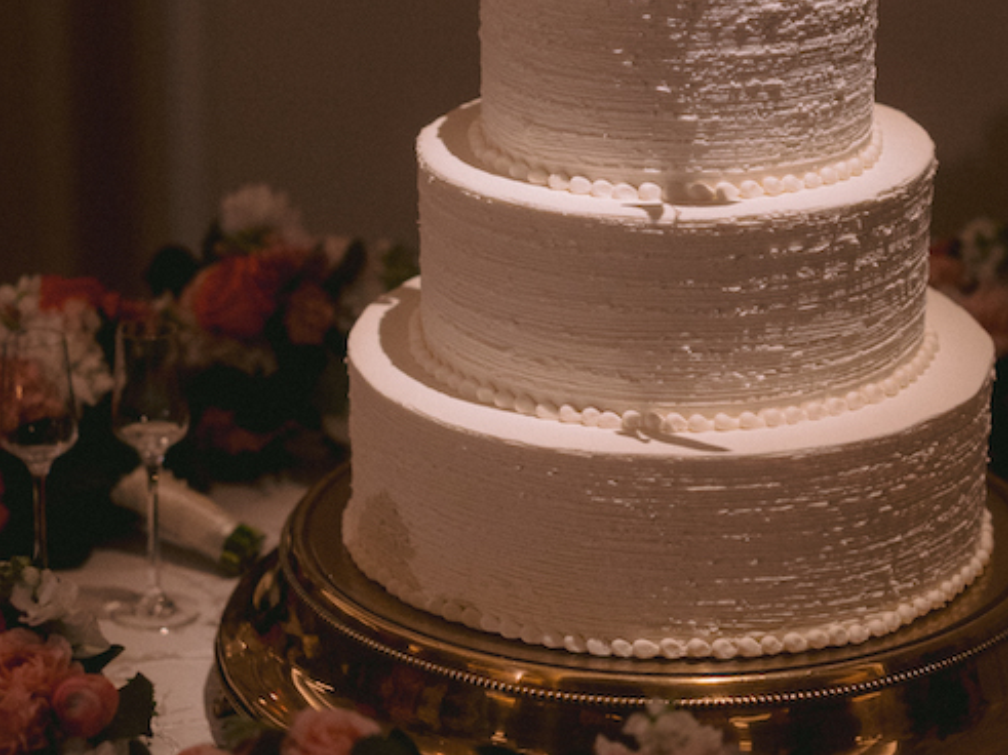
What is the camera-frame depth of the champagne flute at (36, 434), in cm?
303.3
